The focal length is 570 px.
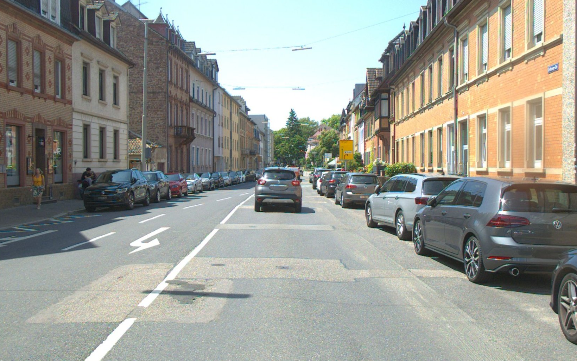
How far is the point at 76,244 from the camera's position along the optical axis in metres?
12.0

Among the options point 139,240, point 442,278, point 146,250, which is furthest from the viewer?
point 139,240

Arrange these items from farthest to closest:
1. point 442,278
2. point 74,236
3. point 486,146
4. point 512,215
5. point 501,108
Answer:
point 486,146, point 501,108, point 74,236, point 442,278, point 512,215

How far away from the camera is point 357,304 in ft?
21.6

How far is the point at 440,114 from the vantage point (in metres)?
27.8

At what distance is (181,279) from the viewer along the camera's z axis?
25.3 feet

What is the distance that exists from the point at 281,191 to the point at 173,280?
12.4 metres

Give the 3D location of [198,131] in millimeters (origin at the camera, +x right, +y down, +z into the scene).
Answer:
(-9819, -5082, 61766)

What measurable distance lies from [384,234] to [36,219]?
12.6 m

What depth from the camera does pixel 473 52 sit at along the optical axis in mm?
22191

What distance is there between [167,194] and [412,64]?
16.9 meters

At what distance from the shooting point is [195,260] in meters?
9.36

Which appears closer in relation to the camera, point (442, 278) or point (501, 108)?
point (442, 278)

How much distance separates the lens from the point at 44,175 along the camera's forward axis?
22.7m

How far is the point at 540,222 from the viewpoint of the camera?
7413 mm

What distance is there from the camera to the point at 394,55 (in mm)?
45483

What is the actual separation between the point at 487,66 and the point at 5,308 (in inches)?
718

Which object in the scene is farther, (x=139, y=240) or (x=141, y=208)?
(x=141, y=208)

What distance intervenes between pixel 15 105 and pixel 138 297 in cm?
1950

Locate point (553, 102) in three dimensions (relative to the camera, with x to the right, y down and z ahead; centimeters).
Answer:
(703, -197, 1508)

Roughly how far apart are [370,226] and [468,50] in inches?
424

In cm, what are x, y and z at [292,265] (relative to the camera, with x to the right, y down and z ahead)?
(5, 127, 899)

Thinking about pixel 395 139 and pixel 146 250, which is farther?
pixel 395 139
